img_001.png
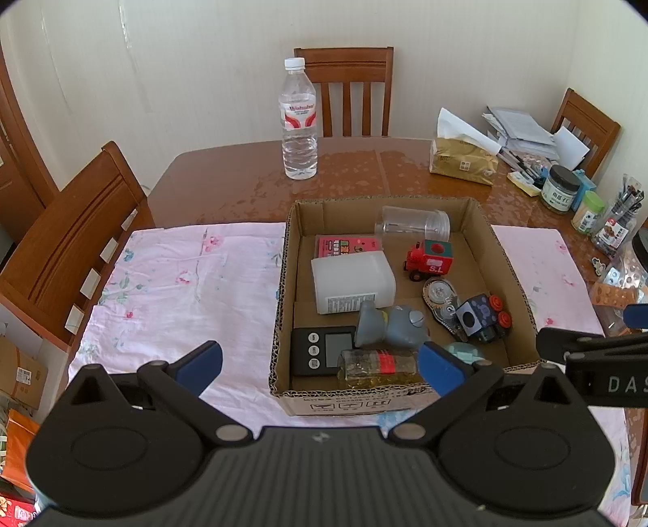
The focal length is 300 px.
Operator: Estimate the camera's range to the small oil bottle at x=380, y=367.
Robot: 242 mm
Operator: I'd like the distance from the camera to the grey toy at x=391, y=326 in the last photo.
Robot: 268 mm
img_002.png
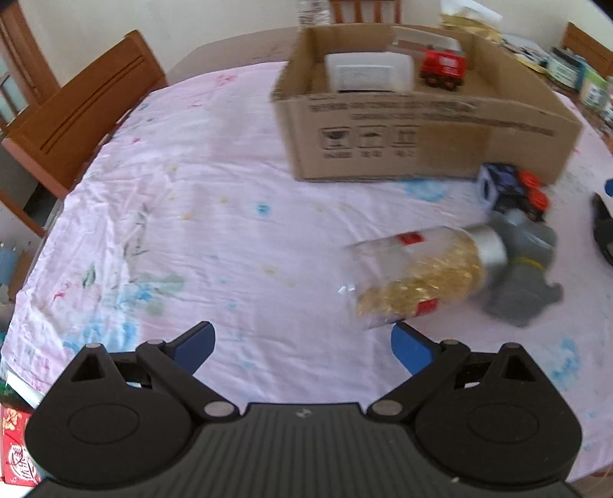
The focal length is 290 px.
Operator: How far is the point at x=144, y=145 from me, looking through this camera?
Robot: 303 mm
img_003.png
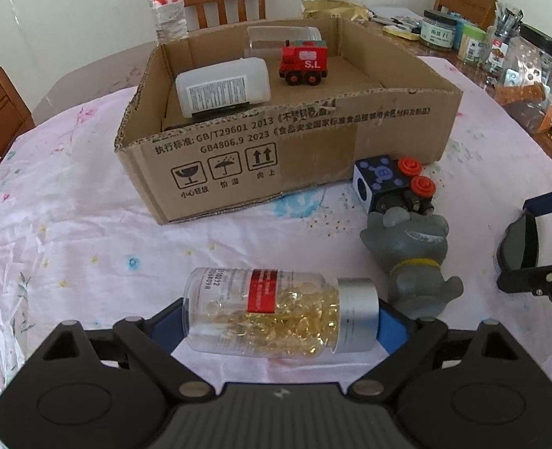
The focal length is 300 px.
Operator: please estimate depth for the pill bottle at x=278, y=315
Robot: 122 mm
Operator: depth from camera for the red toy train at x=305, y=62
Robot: 285 mm
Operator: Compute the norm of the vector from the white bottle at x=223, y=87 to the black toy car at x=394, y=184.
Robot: 165 mm
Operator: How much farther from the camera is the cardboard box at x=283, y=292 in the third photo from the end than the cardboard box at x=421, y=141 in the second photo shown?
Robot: 114 mm
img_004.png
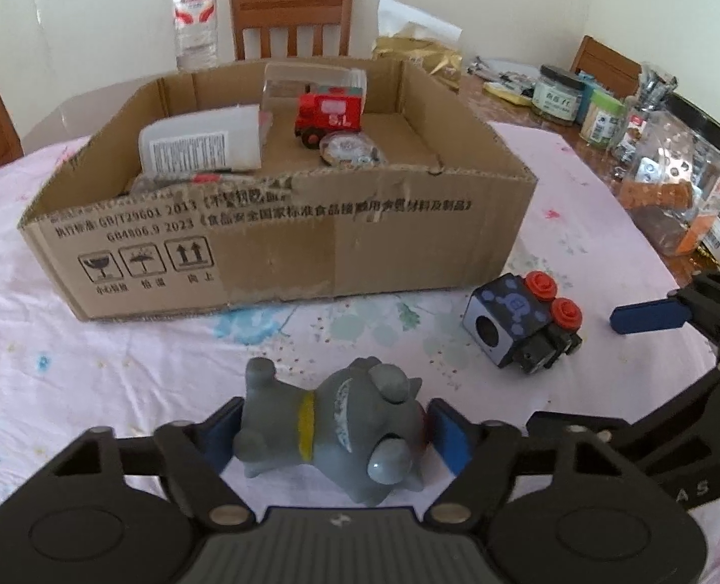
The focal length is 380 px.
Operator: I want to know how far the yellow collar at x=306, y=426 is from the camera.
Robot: 118 mm
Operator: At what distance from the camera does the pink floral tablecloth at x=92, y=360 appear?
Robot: 162 mm
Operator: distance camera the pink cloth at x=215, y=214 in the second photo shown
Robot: 220 mm
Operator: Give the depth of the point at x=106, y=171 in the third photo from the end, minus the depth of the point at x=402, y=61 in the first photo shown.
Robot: -692 mm
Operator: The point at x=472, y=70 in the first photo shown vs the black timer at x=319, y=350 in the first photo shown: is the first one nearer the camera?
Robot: nope
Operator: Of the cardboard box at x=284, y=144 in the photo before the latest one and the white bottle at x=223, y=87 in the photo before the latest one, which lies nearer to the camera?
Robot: the cardboard box
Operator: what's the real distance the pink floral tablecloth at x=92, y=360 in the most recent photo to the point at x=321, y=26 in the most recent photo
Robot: 1219 mm
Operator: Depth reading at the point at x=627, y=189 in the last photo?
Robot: 306 mm
